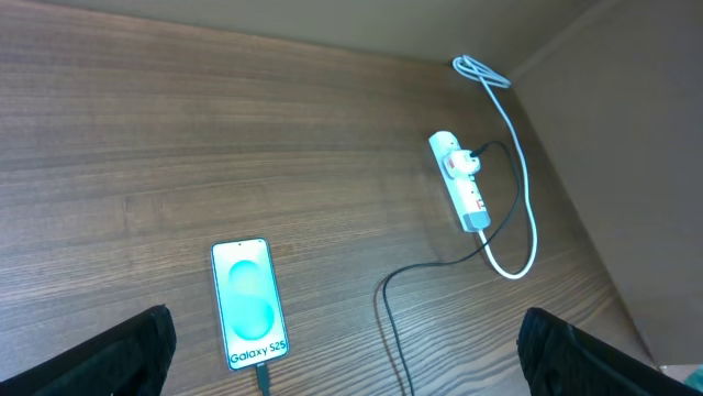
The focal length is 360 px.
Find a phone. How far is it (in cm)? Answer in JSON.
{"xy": [255, 336], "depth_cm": 41.0}
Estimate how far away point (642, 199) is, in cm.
77.7
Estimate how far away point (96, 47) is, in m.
0.464
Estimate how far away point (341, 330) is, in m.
0.469
